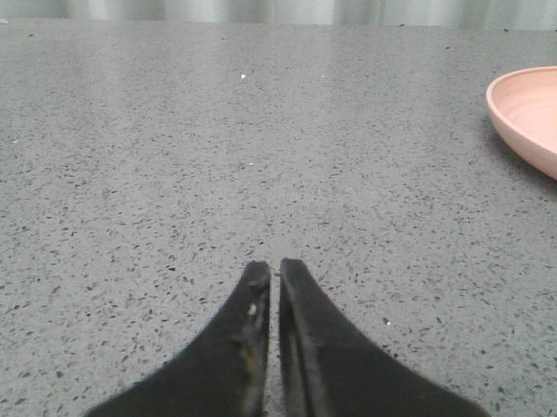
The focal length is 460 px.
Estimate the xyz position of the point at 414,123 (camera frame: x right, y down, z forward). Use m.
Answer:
(0.100, -0.063, 0.341)

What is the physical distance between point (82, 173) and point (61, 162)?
0.020 m

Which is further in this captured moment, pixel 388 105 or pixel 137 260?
pixel 388 105

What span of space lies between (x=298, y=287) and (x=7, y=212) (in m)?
0.202

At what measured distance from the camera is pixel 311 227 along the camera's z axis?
23.2 centimetres

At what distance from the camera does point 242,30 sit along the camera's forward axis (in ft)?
1.889

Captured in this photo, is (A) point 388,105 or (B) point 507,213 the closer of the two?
(B) point 507,213

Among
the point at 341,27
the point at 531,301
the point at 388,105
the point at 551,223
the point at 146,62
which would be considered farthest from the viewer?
the point at 341,27

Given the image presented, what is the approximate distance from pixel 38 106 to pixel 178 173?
0.161 m

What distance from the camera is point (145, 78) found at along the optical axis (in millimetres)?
417

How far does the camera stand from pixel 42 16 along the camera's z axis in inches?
24.27

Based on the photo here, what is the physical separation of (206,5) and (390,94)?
0.331 meters

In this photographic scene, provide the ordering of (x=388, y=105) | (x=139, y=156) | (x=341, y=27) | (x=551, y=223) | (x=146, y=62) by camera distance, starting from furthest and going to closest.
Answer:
(x=341, y=27) → (x=146, y=62) → (x=388, y=105) → (x=139, y=156) → (x=551, y=223)

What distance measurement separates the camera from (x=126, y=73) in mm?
427

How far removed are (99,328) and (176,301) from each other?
3.0 centimetres

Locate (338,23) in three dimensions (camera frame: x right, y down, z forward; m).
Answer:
(0.080, -0.244, 0.605)

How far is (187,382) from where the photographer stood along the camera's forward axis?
0.204ft

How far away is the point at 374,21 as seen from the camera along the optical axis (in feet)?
1.972

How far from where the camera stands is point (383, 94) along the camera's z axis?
39.3cm

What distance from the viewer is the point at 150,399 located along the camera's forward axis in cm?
5.7

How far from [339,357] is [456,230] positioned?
18.1 cm

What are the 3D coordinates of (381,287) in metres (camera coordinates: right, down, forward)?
(0.044, 0.033, 0.199)

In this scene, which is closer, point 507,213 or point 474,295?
point 474,295
